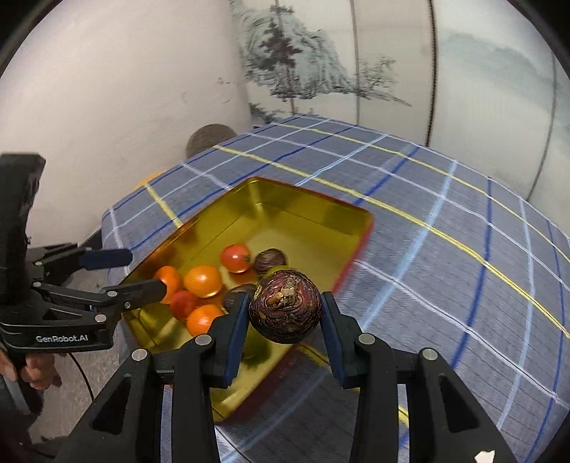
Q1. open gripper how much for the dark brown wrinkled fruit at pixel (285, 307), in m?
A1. 0.036 m, roughly.

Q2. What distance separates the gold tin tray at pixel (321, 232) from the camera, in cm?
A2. It's about 26.6 cm away.

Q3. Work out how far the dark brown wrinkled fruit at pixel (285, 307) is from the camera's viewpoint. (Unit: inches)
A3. Its depth is about 3.9 in.

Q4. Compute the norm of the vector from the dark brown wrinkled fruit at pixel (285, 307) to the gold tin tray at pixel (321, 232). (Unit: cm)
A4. Close to 17.8 cm.

